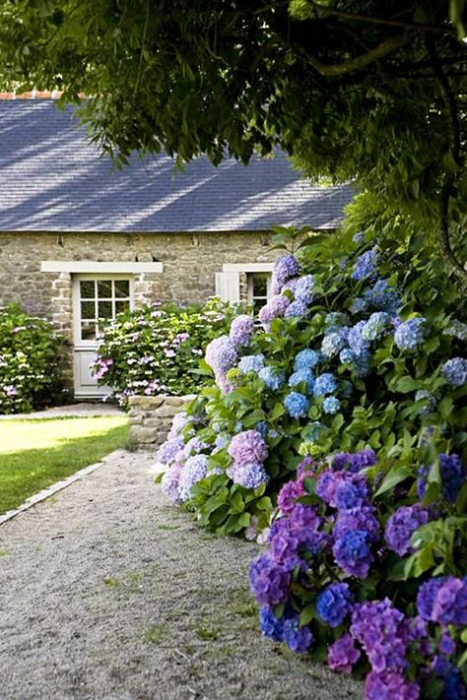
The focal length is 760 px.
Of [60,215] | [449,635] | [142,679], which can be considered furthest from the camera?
[60,215]

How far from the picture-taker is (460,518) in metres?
2.02

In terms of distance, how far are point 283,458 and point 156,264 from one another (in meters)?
9.22

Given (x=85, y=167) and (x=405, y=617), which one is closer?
(x=405, y=617)

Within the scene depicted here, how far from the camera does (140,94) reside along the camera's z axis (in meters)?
3.02

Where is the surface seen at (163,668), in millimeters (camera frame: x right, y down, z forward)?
(-216, 980, 2348)

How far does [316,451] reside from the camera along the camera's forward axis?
116 inches

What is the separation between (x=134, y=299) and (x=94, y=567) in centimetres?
964

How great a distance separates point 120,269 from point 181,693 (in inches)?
428

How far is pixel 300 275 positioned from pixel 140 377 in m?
7.63

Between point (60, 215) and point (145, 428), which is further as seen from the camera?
point (60, 215)

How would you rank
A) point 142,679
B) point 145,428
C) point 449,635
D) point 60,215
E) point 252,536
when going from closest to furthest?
1. point 449,635
2. point 142,679
3. point 252,536
4. point 145,428
5. point 60,215

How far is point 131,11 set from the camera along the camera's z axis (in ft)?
7.12

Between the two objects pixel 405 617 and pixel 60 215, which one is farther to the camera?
pixel 60 215

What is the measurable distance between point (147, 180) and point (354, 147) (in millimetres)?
10610

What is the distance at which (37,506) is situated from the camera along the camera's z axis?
5.00 metres

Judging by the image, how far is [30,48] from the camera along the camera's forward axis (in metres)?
2.79

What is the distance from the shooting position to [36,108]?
14969 millimetres

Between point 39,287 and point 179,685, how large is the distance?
1104 centimetres

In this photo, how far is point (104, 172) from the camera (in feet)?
45.5

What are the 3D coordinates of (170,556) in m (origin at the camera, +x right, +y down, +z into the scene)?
(-0.29, 0.96, 3.56)

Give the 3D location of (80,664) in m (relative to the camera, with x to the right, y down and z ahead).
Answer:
(-0.48, 0.99, 2.42)

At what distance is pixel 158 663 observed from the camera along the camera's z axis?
2389 millimetres
